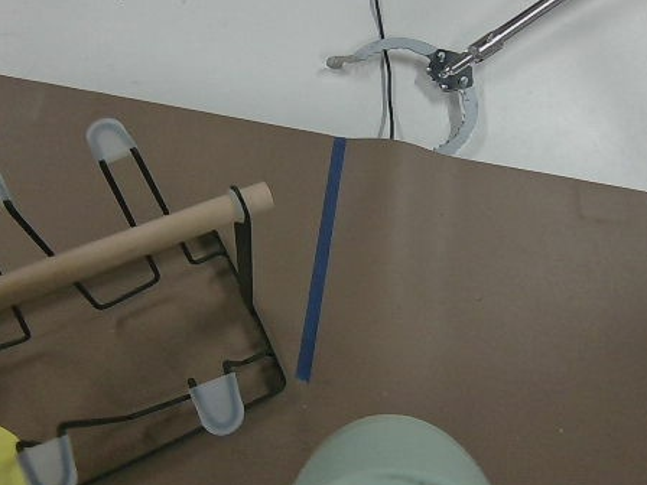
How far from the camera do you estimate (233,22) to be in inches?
26.84

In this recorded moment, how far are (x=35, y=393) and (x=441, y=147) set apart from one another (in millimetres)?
414

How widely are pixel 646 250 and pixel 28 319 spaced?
1.490 ft

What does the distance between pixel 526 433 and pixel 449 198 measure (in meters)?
0.179

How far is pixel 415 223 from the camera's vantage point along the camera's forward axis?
0.506 m

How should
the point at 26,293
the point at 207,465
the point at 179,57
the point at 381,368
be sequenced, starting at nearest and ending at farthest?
the point at 26,293
the point at 207,465
the point at 381,368
the point at 179,57

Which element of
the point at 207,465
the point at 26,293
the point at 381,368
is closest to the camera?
the point at 26,293

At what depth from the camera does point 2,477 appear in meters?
0.307

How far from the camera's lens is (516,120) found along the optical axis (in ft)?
2.233

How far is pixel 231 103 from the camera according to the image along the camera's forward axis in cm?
64.8

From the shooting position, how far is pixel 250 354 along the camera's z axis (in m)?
0.452

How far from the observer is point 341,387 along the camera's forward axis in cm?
45.6

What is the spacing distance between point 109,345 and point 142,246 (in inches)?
6.84

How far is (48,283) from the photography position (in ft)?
0.963

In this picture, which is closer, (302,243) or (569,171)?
(302,243)

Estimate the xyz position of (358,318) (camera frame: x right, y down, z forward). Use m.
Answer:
(0.025, 0.053, 0.474)

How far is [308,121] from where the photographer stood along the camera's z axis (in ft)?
2.138

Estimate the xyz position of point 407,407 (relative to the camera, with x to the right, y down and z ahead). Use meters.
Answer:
(0.057, 0.111, 0.456)

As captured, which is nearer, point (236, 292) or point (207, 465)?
point (207, 465)

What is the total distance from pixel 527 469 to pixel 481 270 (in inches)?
5.52

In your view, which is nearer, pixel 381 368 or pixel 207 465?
pixel 207 465

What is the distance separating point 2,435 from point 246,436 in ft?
0.502

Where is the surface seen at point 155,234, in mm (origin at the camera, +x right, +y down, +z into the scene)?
(-73, -4, 293)
